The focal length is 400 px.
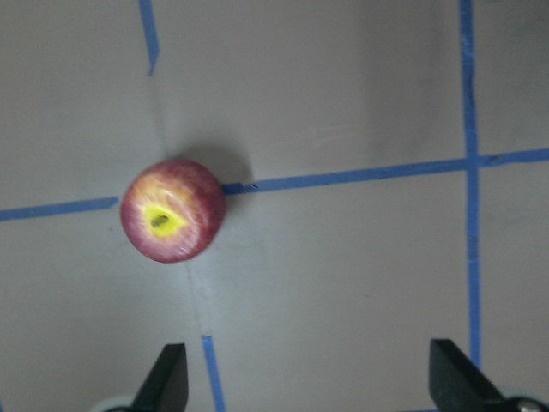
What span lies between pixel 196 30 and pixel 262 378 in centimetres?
31.6

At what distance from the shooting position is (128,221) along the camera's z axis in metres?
0.288

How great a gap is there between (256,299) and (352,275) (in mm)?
89

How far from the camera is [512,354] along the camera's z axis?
36.1cm

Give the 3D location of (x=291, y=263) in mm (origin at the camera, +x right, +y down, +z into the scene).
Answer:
(13, 51, 354)

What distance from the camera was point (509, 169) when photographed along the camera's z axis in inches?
12.66

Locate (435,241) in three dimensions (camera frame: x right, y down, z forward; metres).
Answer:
(0.135, 0.030, 0.340)

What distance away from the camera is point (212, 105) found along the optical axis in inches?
12.79

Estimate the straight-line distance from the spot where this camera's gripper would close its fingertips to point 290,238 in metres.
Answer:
0.190

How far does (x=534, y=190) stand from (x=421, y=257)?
0.105 m

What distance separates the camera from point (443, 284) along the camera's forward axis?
349mm

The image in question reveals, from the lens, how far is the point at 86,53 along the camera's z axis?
32.1 cm

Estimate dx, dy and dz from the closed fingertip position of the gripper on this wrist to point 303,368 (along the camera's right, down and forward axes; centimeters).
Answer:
(1.4, 9.7, 21.9)

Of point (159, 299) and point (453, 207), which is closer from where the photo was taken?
point (453, 207)

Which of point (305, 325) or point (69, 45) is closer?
point (69, 45)

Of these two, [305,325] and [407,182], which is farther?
[305,325]

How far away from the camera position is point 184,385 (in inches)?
5.54

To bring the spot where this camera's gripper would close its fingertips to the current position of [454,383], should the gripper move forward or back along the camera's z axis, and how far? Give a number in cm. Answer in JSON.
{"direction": "back", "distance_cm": 3.6}

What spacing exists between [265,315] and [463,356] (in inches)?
10.04

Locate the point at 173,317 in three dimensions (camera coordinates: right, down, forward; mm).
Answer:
(-96, 104, 375)

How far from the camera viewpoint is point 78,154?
1.123 ft

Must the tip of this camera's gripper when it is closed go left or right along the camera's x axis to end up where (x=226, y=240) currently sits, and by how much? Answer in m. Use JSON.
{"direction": "left", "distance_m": 0.055}

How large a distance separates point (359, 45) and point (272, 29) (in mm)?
68

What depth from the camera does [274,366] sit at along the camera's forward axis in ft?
1.249
